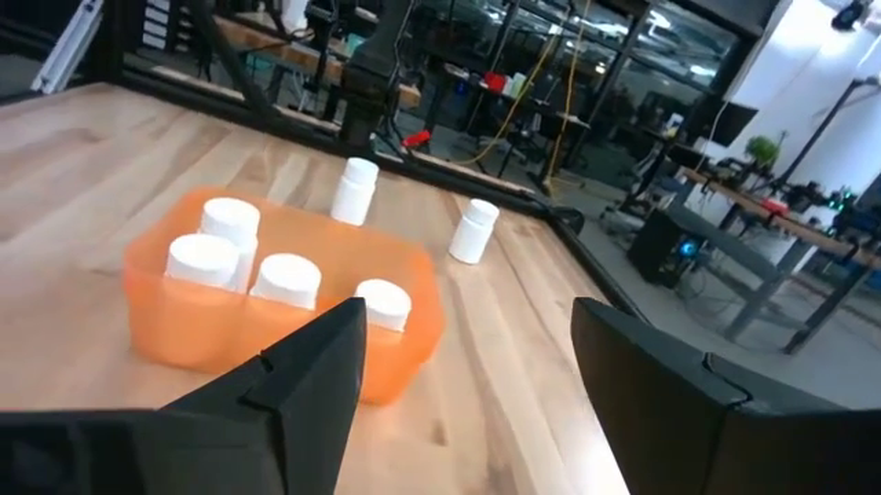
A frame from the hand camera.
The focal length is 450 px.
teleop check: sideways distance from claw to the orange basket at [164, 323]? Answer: left 15.8 cm
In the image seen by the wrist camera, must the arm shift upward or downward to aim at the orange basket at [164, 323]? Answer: down
